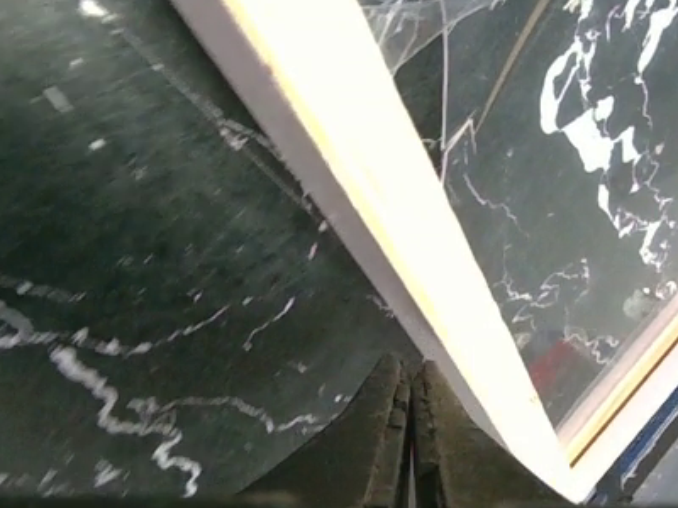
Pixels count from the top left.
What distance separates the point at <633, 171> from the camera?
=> About 21.2 centimetres.
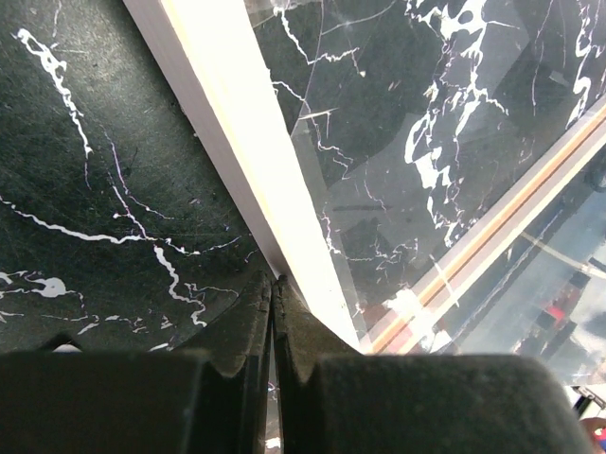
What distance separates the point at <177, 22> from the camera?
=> About 8.5 centimetres.
